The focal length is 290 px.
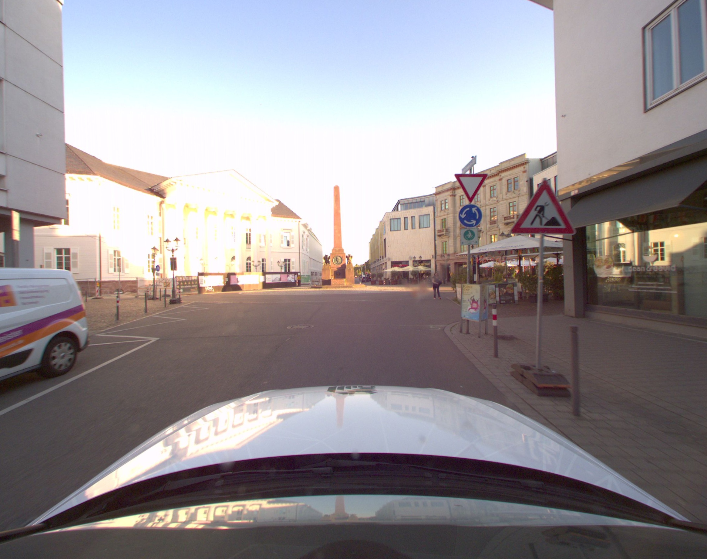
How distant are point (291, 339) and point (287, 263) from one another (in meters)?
52.9

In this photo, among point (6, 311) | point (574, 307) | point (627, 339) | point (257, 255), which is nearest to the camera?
point (6, 311)

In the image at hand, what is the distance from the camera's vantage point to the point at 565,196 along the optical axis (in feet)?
32.1

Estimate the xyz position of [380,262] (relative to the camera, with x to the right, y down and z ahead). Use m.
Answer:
(6.63, -4.16, 74.55)

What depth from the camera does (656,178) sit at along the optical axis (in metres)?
7.09

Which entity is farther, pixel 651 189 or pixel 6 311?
pixel 651 189

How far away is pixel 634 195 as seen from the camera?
23.7 ft

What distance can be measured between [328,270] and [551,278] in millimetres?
22196

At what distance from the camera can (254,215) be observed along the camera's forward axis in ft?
160

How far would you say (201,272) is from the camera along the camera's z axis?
41.4 metres

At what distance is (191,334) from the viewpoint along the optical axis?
7962mm

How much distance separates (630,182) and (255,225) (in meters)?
47.9

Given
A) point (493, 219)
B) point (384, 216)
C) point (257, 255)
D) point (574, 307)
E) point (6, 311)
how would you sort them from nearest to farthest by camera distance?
point (6, 311) < point (574, 307) < point (493, 219) < point (257, 255) < point (384, 216)

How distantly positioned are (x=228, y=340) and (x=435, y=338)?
4.99 metres

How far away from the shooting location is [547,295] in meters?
15.6

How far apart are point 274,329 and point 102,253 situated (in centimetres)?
3612

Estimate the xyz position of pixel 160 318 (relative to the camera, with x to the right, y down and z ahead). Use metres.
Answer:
(-7.74, 1.54, 11.61)

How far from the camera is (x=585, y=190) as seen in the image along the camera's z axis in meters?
8.96

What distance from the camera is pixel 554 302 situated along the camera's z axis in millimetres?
13148

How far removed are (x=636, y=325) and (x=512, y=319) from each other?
287 cm

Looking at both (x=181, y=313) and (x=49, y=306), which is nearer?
(x=49, y=306)

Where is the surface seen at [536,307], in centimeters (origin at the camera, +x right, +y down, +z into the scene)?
(720, 110, 1184)

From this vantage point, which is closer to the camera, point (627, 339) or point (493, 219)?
point (627, 339)
